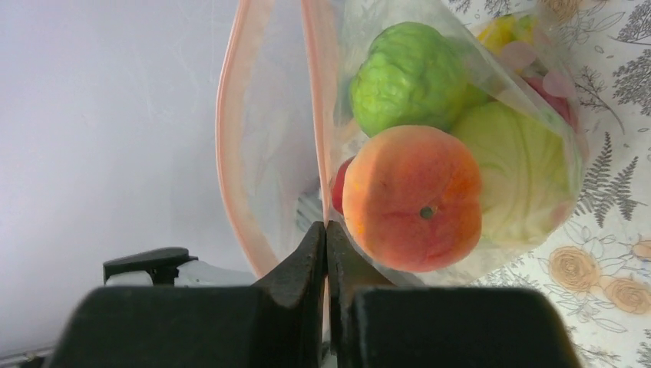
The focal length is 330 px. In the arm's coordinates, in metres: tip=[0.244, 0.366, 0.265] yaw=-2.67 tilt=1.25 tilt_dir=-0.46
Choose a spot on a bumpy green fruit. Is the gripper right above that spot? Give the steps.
Bumpy green fruit: at (410, 80)
Going straight down, the gripper lands at: (599, 206)
Error right in the picture ≈ -0.003 m
Error up in the picture ≈ 0.074 m
Picture right, in the arm's axes = (cos(yaw), sin(yaw)) = (cos(-2.67), sin(-2.67)) = (-0.891, -0.454)
Picture up, in the arm's axes = (-sin(yaw), cos(yaw)) = (0.454, -0.891)
Move = error right × picture right + error up × picture up = -0.003 × (-0.891, -0.454) + 0.074 × (0.454, -0.891) = (0.036, -0.065) m
New position = tip + move = (0.244, 0.366) + (0.036, -0.065) = (0.280, 0.301) m
Length of the move = √(0.036² + (-0.065)²) = 0.074 m
Lined up (within 0.02 m)? 0.074 ≥ 0.02, so no
